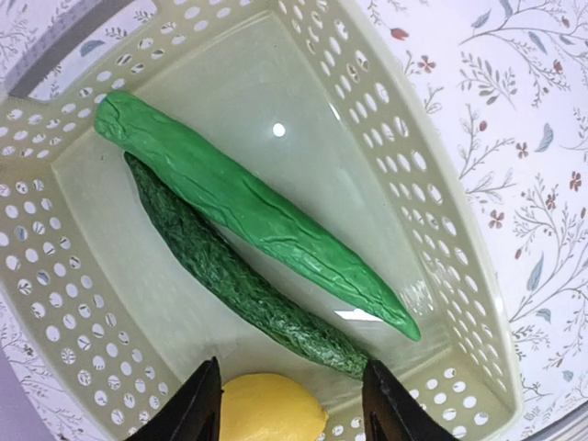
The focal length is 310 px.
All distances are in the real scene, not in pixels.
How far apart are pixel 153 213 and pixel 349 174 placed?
114 millimetres

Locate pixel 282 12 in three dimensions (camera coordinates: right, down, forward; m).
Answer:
(-0.005, -0.118, 0.155)

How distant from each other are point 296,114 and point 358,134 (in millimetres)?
38

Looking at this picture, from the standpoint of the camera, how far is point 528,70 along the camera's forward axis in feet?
0.553

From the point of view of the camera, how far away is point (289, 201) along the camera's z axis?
7.16 inches

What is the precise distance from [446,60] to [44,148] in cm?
26.9

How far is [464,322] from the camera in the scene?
6.00 inches

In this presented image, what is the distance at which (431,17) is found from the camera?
167mm

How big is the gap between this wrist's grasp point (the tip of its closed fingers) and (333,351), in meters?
0.085

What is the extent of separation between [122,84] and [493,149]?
0.240 meters

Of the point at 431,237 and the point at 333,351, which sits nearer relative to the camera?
the point at 431,237

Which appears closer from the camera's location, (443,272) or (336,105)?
(443,272)

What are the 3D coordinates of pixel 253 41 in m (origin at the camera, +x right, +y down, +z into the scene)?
(-0.023, -0.106, 0.169)

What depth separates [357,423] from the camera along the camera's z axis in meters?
0.180

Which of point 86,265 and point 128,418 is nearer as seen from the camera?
point 128,418

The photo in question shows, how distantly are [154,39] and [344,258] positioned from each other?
15.6 cm

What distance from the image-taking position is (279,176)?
0.181 meters

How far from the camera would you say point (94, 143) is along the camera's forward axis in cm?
17.8

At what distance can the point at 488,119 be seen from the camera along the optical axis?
0.576 feet

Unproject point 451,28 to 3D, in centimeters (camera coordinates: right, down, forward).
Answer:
(10.9, -12.8, 16.7)

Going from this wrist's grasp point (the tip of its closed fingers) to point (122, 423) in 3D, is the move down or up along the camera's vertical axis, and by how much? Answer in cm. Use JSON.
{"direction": "down", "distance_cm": 6.5}

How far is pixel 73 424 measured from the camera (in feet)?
0.727

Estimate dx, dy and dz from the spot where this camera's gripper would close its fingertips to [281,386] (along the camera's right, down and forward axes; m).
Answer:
(-0.006, 0.052, 0.079)

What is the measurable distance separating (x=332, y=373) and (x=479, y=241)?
0.476 ft

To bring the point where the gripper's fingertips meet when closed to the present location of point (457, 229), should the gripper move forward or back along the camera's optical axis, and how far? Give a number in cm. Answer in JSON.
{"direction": "forward", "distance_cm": 1.9}
